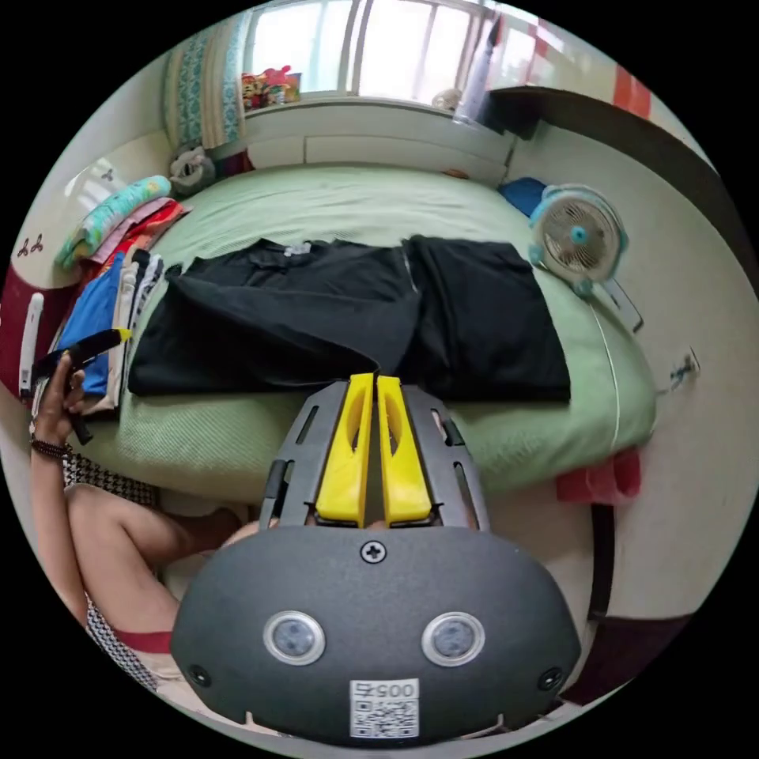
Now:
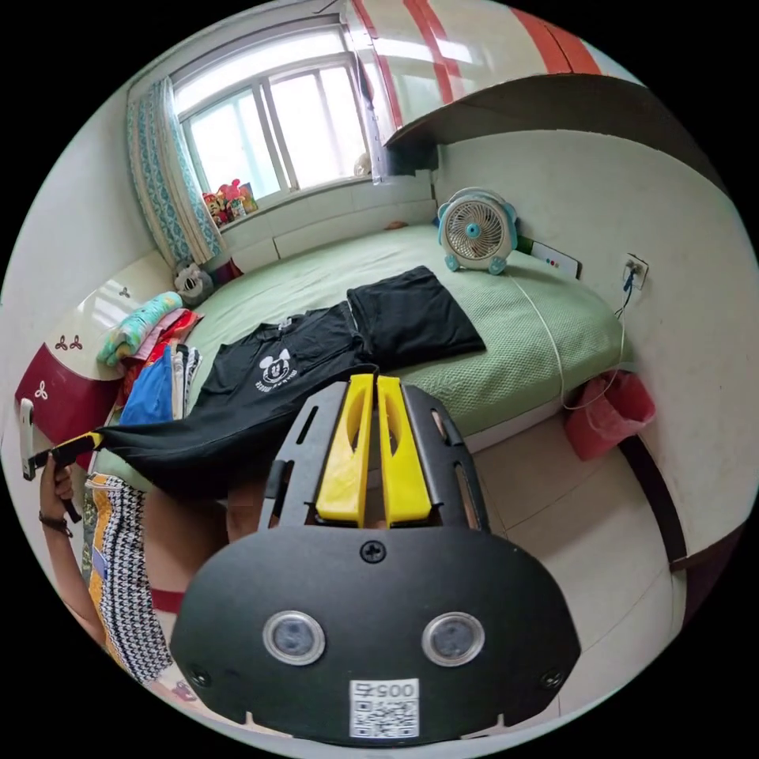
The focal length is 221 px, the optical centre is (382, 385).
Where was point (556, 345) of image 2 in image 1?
[618, 419]
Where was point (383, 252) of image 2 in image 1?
[443, 198]
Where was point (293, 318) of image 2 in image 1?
[313, 244]
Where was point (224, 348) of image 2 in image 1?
[198, 263]
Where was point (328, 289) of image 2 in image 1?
[369, 218]
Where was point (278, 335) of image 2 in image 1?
[283, 265]
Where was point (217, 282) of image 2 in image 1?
[220, 173]
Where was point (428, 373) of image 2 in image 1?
[512, 421]
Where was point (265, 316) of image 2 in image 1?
[268, 228]
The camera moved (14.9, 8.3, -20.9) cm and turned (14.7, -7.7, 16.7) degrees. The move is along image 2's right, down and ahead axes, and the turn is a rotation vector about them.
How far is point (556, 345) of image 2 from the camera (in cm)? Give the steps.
Same point in image 1: (618, 419)
Lens distortion: too large to triangulate
Depth ≈ 44.3 cm
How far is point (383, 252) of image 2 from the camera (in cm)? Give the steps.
Same point in image 1: (443, 198)
Lens distortion: too large to triangulate
Depth ≈ 106.9 cm
